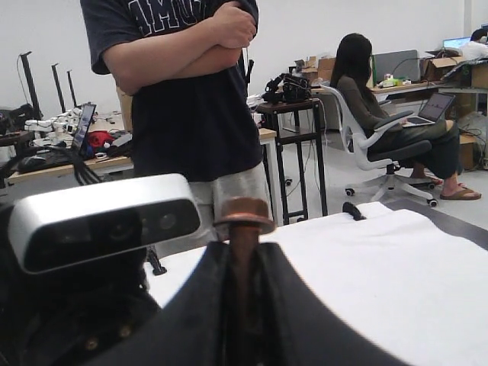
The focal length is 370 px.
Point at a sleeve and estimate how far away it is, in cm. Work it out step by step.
Pixel: (110, 26)
Edges: (88, 38), (139, 29)
Size in the image = √((139 - 88)² + (38 - 29)²) = 52 px
Physical size ≈ 12.1 cm
Depth = focal length · physical size / size in the image = 370 · 12.1 / 52 = 86.1 cm
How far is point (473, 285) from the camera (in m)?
0.51
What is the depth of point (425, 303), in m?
0.49
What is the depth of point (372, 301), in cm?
50.1
